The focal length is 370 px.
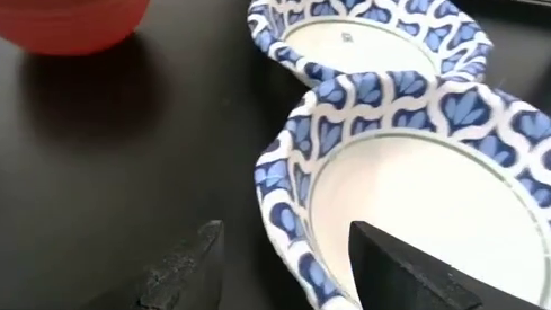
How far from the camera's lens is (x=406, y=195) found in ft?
0.71

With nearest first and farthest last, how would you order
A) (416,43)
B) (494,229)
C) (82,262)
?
1. (82,262)
2. (494,229)
3. (416,43)

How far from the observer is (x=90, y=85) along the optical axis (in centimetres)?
26.7

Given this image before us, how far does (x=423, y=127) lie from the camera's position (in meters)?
0.24

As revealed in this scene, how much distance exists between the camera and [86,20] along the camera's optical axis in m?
0.24

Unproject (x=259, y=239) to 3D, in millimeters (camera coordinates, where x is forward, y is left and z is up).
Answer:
(194, 9, -45)

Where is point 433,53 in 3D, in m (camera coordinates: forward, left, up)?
(0.325, -0.135, 0.087)

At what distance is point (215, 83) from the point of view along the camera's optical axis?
0.28 meters

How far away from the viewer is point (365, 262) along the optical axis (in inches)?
3.66

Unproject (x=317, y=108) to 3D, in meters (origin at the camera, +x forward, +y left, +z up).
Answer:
(0.207, -0.023, 0.025)

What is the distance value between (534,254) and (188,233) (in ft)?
0.60

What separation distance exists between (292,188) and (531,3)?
42.1 centimetres

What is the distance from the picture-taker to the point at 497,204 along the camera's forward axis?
0.713 feet

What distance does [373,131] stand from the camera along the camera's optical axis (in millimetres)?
237

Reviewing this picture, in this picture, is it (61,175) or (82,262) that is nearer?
(82,262)

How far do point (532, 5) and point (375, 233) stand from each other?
46.4 cm

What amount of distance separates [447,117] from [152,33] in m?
0.25

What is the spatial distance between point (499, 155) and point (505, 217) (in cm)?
4.0

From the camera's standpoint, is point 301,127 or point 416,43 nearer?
point 301,127

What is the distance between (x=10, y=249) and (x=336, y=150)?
0.18 meters

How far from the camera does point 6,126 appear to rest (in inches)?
9.07

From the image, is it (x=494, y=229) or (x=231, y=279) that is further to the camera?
(x=494, y=229)

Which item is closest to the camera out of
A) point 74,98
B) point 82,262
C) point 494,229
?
point 82,262
